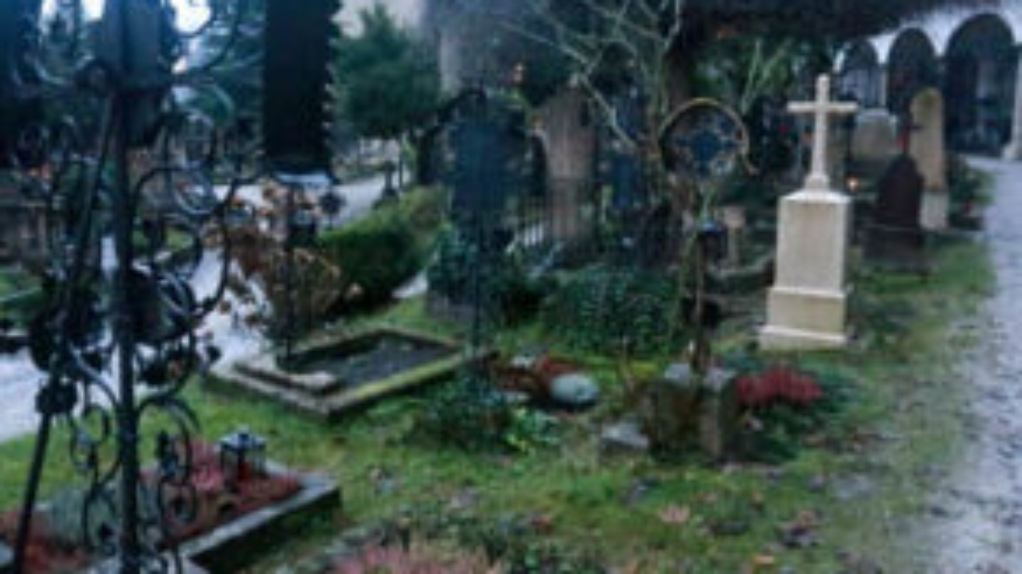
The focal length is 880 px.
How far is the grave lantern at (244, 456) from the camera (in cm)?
491.2
